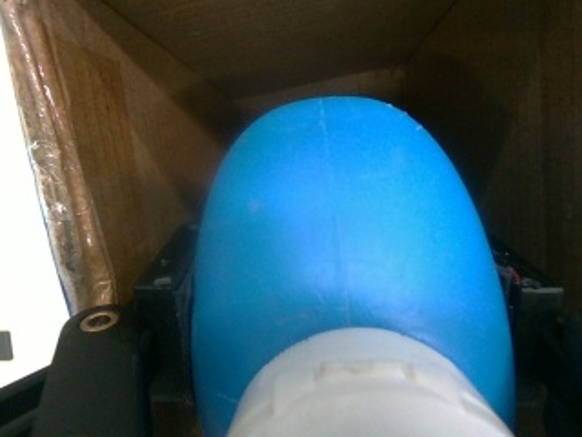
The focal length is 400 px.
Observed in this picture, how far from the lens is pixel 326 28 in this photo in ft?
0.413

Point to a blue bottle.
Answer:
[341, 264]

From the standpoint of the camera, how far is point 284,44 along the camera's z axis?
13.3 centimetres

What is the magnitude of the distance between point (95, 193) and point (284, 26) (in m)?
0.077

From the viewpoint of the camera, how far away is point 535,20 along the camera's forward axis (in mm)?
84

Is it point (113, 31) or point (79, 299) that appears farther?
point (113, 31)

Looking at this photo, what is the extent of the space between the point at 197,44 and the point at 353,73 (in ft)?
0.323

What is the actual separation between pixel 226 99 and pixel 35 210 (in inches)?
6.54

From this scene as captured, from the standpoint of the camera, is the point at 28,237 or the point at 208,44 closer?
the point at 208,44

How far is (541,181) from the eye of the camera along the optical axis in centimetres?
8.8

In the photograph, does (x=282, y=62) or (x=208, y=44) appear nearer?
(x=208, y=44)

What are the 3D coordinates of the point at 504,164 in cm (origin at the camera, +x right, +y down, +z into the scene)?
(5.6, -1.4, 10.3)

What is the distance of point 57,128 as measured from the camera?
2.55 inches

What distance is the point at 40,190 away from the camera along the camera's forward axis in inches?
2.53

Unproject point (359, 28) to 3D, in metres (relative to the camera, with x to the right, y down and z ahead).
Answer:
(0.023, -0.064, 0.132)

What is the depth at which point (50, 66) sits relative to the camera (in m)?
0.064

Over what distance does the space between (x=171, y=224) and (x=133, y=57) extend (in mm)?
42

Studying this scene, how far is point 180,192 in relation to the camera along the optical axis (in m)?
0.107
